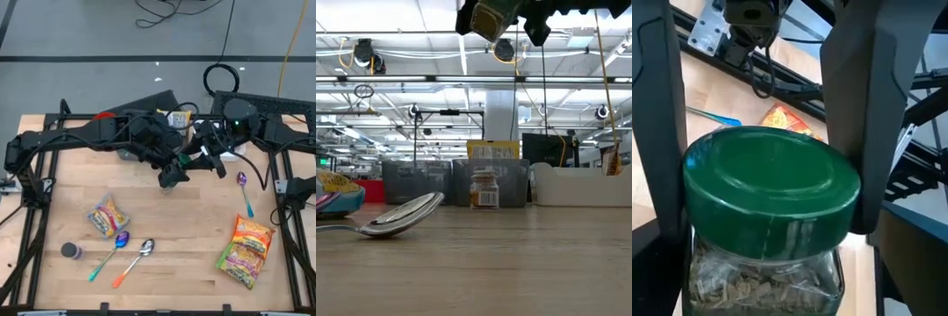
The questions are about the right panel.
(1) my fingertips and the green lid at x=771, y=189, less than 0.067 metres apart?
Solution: yes
